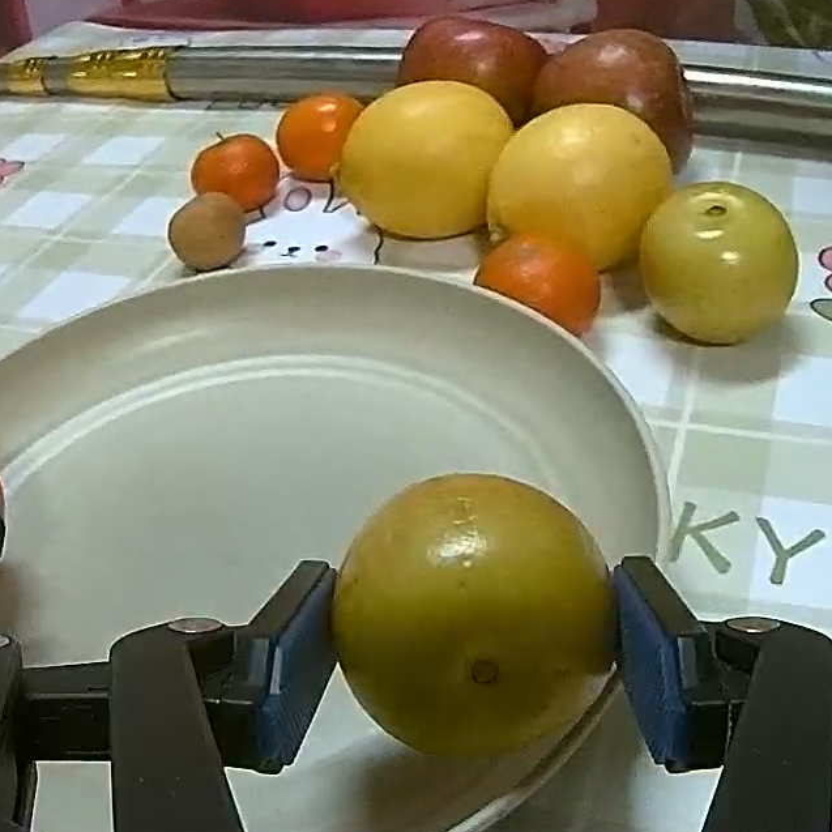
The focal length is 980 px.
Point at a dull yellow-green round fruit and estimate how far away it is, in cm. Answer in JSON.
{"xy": [476, 613], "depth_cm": 12.3}
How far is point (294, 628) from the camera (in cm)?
11.2
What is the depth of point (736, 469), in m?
0.244
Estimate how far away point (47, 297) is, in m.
0.344
